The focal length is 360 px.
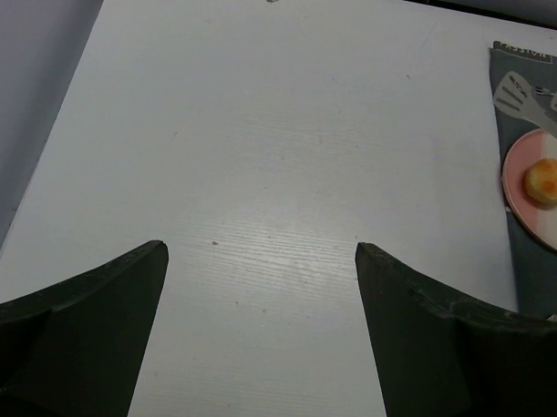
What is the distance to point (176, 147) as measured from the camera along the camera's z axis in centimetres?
49.7

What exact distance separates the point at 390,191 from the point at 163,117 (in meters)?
0.341

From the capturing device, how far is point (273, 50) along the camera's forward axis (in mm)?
571

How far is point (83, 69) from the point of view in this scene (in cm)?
52.4

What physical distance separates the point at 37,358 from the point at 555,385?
8.9cm

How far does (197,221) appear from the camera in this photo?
465mm

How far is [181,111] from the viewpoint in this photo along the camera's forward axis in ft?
1.695

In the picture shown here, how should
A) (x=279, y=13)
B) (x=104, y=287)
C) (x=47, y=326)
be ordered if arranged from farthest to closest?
(x=279, y=13) → (x=104, y=287) → (x=47, y=326)

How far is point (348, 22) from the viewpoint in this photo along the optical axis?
60.8cm

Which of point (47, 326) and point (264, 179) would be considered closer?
point (47, 326)

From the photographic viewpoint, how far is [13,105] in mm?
455

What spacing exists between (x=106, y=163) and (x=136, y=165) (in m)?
0.040

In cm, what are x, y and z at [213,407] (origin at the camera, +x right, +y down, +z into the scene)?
(-7.2, 22.3, 39.6)

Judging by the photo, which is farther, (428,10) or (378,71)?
(428,10)

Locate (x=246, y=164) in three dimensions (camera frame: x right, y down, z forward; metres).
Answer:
(-0.045, -0.062, 0.499)

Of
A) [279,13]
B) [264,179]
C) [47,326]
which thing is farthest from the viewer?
[279,13]

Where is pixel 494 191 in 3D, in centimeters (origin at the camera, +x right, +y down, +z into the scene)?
(31.7, -2.5, 52.5)

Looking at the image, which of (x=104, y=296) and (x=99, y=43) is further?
(x=99, y=43)

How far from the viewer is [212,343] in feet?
1.371

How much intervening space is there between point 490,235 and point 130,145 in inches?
20.36

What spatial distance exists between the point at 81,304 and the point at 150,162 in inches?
16.92

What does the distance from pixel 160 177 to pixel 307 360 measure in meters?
0.300

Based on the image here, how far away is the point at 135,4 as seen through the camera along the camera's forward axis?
0.574 metres
